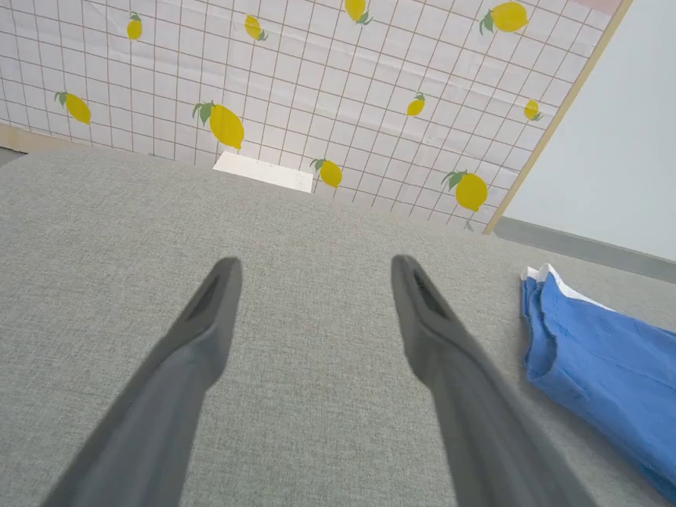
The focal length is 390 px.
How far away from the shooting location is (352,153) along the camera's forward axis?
0.860 meters

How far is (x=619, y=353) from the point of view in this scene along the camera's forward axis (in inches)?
11.19

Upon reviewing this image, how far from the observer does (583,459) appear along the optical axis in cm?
22.4

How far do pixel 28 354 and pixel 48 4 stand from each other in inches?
32.24

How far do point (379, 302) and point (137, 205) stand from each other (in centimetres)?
20.5

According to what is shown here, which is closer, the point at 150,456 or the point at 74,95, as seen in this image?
the point at 150,456

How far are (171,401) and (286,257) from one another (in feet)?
0.731

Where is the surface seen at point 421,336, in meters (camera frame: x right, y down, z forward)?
(0.017, 0.017, 0.083)

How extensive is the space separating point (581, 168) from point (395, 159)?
0.572 meters

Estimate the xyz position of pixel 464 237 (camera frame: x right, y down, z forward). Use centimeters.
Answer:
(13.3, -1.8, 41.7)

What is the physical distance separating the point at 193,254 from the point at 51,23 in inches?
30.32

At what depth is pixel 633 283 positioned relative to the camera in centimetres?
44.0

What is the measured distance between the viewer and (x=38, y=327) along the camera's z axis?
7.49 inches

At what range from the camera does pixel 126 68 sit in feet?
2.403

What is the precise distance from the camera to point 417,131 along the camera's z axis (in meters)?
0.831

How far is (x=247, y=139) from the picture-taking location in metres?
0.835

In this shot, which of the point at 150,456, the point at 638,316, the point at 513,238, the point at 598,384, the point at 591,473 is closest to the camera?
the point at 150,456

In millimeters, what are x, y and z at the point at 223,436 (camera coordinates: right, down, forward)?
(-54, 86, 176)

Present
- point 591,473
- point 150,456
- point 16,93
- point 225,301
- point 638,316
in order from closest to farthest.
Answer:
point 150,456 < point 225,301 < point 591,473 < point 638,316 < point 16,93

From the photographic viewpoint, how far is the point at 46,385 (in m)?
0.169

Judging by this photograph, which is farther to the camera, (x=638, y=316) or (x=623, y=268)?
(x=623, y=268)

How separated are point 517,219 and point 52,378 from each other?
122.0 cm

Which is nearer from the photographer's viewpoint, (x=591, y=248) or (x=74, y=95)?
(x=74, y=95)
